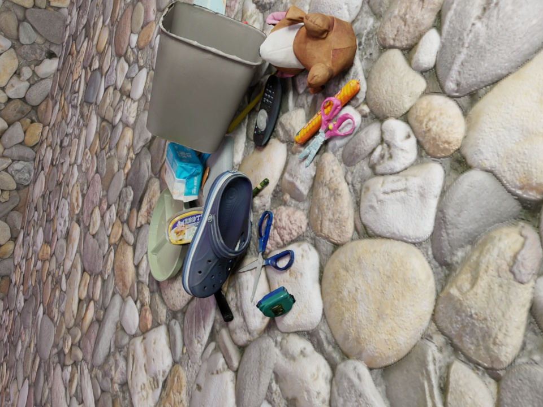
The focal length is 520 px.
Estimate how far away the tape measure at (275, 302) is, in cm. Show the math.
Edges: (262, 313), (291, 294)
Physical span across the view ≈ 5.7 cm
Span in pixels = √((291 - 262)² + (313 - 294)²) = 35 px
Distance from the camera = focal length × physical span / span in pixels = 520 × 5.7 / 35 = 84.7 cm
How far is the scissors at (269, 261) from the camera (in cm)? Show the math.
Edges: (269, 211), (250, 301)
Physical span across the view ≈ 16.6 cm
Span in pixels = √((269 - 250)² + (301 - 211)²) = 92 px
Distance from the camera = focal length × physical span / span in pixels = 520 × 16.6 / 92 = 93.8 cm
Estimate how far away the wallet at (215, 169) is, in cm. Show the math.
Edges: (231, 136), (202, 203)
Physical span across the view ≈ 15.2 cm
Span in pixels = √((231 - 202)² + (203 - 136)²) = 73 px
Distance from the camera = focal length × physical span / span in pixels = 520 × 15.2 / 73 = 108.3 cm
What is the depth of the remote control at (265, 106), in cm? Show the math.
Edges: (276, 75), (259, 147)
Physical span across the view ≈ 14.0 cm
Span in pixels = √((276 - 259)² + (147 - 75)²) = 74 px
Distance from the camera = focal length × physical span / span in pixels = 520 × 14.0 / 74 = 98.4 cm
